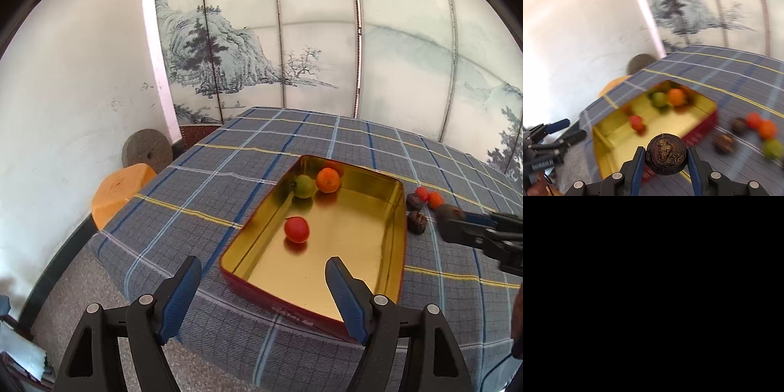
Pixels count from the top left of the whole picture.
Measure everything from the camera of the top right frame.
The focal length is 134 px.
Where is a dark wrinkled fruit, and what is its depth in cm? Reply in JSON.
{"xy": [666, 156], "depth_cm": 10.2}
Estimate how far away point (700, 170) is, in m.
0.080
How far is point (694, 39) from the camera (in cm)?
124.0
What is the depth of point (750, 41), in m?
0.697
